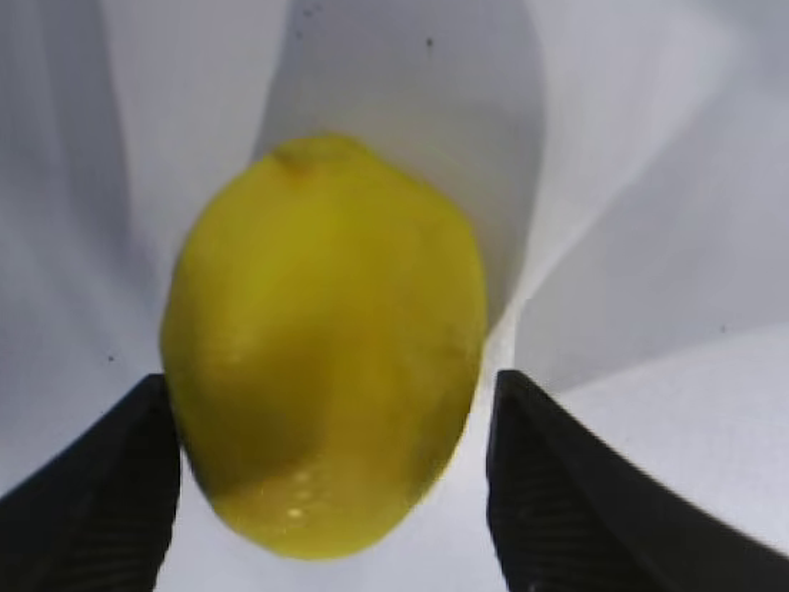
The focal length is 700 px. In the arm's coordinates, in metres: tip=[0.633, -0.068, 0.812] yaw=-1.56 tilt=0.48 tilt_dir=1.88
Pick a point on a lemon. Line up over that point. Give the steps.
Lemon: pixel (325, 406)
Where the gripper would land: (328, 420)
Offset right in the picture ≈ 0.005 m
Offset up in the picture ≈ 0.016 m
Picture right, in the arm's axes = (cos(yaw), sin(yaw)) = (cos(-1.56), sin(-1.56)) = (0.011, -1.000)
Picture up, in the arm's axes = (-sin(yaw), cos(yaw)) = (1.000, 0.011)
Move = offset right × picture right + offset up × picture up = 0.005 × (0.011, -1.000) + 0.016 × (1.000, 0.011) = (0.016, -0.005) m
Goal = tip + move = (0.633, -0.068) + (0.016, -0.005) = (0.649, -0.073) m
Distance to move = √(0.016² + (-0.005)²) = 0.017 m
Already lined up (within 0.02 m)? 0.017 < 0.02, so yes
